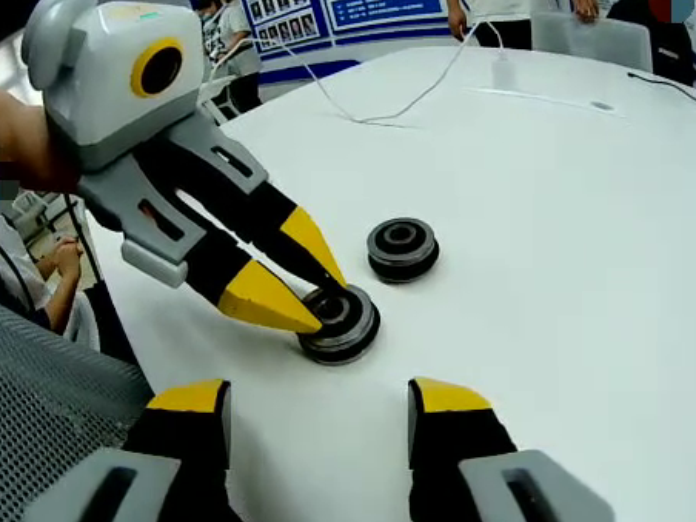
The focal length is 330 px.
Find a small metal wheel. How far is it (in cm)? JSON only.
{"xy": [402, 248], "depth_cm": 18.6}
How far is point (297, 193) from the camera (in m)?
0.313
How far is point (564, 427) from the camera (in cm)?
9.0
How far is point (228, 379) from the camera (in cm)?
16.1
